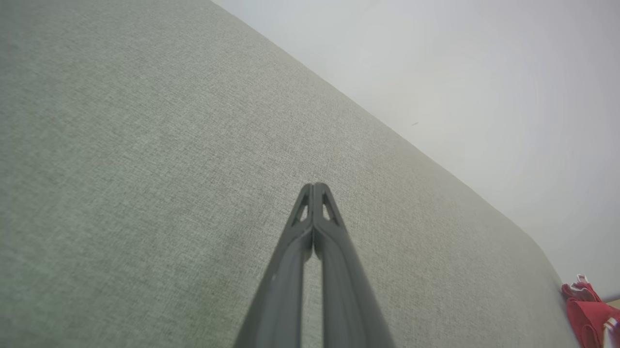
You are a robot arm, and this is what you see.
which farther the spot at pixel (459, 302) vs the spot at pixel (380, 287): the spot at pixel (459, 302)
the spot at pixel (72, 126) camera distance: 13.4 centimetres
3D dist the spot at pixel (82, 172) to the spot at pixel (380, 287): 21.6 centimetres
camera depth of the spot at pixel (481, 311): 24.2 centimetres
